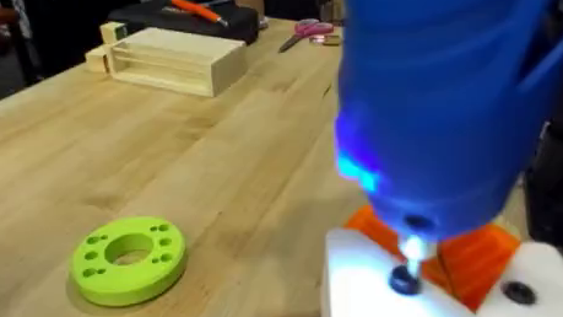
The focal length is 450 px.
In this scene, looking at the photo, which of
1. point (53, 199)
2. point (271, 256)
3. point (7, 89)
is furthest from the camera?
point (7, 89)

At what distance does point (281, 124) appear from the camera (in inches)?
23.43

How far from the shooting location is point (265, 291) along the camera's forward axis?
0.357 meters

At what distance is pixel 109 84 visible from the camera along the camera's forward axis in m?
0.707

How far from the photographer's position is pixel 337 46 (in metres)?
0.871

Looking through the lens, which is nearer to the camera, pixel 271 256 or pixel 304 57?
pixel 271 256

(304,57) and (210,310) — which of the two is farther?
(304,57)

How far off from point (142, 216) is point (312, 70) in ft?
1.406

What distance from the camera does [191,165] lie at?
0.514 meters

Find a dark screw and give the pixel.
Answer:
(406, 281)

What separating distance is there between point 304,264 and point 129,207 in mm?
188

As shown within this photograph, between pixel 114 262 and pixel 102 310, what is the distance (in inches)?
1.76

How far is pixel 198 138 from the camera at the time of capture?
56.6 centimetres

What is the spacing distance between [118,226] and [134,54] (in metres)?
0.392

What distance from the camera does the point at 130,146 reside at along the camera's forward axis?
54.9cm

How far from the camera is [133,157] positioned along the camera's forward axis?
0.527 metres

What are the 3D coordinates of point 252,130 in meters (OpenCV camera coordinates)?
(-0.038, -0.036, 0.582)

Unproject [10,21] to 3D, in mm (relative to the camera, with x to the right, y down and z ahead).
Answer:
(-842, -425, 1446)
